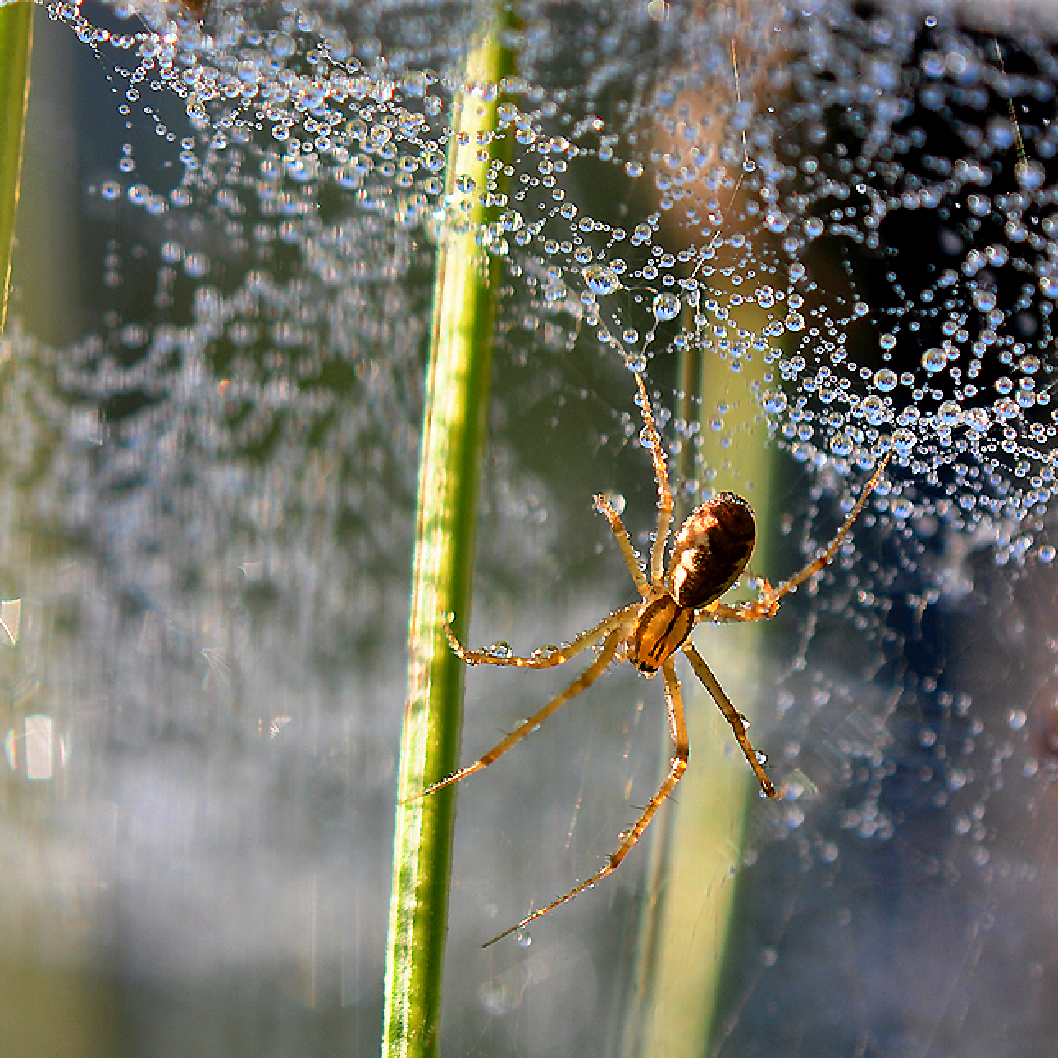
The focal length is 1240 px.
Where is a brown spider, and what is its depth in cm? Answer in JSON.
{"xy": [661, 629], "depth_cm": 3.7}
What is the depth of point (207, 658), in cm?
4.1
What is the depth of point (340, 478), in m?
0.040
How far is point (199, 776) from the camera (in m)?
0.041
